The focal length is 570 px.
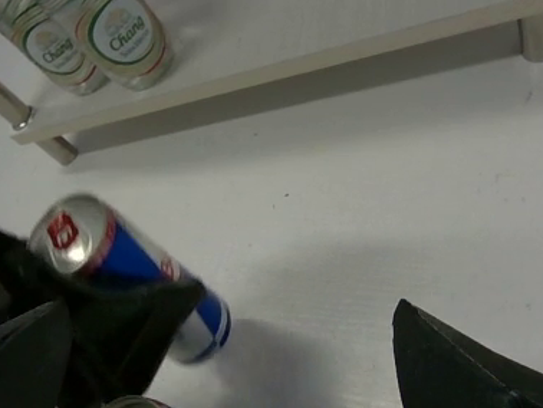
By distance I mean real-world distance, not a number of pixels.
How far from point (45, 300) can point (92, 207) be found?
5.4 cm

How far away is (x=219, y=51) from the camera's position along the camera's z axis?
1.531 ft

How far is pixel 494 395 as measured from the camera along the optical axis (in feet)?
0.280

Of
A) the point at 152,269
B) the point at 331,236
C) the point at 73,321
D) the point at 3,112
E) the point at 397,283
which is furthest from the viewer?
the point at 3,112

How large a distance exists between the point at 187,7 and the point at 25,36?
0.473 ft

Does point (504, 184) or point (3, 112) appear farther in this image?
point (3, 112)

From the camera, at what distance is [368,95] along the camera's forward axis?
1.500ft

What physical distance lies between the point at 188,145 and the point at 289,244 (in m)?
0.164

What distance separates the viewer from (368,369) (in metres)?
0.340

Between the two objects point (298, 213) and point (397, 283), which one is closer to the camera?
point (397, 283)

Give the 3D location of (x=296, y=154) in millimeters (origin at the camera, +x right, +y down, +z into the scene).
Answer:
(20, -39, 459)

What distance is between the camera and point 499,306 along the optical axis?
32.6cm

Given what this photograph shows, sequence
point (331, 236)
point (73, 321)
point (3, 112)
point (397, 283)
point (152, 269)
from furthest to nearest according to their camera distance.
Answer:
point (3, 112)
point (331, 236)
point (397, 283)
point (152, 269)
point (73, 321)

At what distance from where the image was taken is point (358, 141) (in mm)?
438

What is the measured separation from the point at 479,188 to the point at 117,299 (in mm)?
241

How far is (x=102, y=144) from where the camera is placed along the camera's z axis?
590mm

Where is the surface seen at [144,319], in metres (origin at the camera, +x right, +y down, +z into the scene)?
(-0.064, 0.058, 0.277)

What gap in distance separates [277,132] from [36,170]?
305 mm

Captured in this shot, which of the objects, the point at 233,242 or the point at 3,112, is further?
the point at 3,112

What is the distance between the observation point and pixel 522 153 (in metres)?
0.371

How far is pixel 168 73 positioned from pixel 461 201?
0.859ft

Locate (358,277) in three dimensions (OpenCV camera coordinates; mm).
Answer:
(58, 50, 376)

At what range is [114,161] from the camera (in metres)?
0.565
